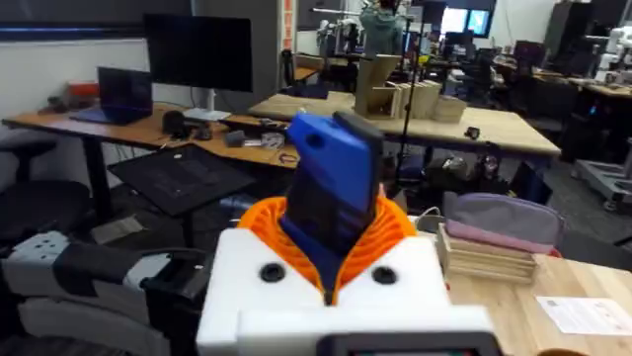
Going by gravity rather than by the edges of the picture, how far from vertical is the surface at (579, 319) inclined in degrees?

86 deg

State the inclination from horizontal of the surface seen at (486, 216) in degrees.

70 deg

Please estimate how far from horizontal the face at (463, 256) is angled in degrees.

66 deg

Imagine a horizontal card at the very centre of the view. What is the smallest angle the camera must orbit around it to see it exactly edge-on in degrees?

26 deg

